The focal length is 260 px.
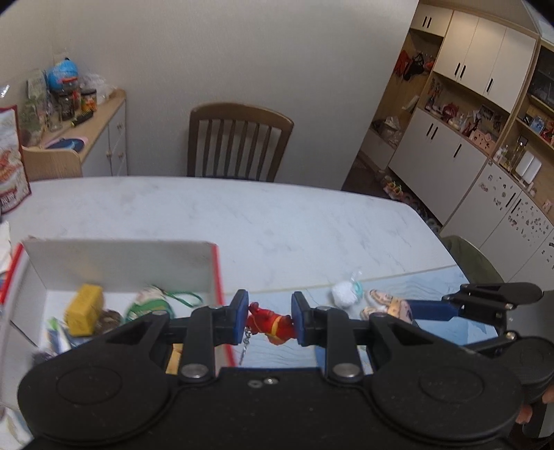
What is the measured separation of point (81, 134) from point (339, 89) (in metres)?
1.137

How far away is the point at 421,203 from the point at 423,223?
186.7 centimetres

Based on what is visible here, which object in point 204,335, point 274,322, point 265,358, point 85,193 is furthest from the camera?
point 85,193

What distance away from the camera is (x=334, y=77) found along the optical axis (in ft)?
3.464

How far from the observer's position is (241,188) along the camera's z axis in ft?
1.929

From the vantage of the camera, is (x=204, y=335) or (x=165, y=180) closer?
(x=204, y=335)

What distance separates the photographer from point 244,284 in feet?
1.335

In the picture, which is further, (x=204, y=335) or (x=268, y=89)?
(x=268, y=89)

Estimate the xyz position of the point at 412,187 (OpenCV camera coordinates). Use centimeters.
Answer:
(141.7, -49.8, 231.0)

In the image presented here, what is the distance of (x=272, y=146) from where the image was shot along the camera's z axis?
1.154 metres

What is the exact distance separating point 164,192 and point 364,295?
453 millimetres

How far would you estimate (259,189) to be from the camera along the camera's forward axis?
60.3 cm

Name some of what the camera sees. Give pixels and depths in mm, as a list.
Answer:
- small white bag (342, 294): 402 mm

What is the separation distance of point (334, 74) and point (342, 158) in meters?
0.518

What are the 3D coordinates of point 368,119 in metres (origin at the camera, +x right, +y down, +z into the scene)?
(0.540, -0.659, 1.277)

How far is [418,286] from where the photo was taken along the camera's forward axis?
50.9cm

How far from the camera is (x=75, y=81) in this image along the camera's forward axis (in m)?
0.608

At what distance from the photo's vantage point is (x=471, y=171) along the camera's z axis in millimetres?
1649
